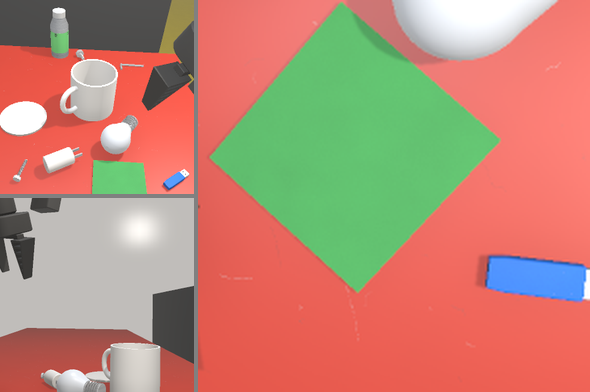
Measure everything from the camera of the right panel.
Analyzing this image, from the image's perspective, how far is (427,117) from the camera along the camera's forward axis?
11.73 inches

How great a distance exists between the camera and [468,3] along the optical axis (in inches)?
9.75

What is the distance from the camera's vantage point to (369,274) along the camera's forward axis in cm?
30.4

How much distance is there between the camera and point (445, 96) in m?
0.297

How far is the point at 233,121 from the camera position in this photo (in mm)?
303

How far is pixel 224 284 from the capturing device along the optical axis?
309mm
